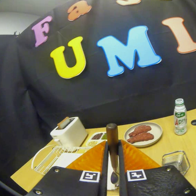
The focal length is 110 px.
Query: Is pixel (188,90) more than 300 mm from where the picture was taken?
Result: yep
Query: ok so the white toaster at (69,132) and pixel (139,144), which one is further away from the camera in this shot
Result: white toaster at (69,132)
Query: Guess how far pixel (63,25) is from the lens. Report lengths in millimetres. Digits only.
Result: 761
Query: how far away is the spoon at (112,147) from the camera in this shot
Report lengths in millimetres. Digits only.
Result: 125
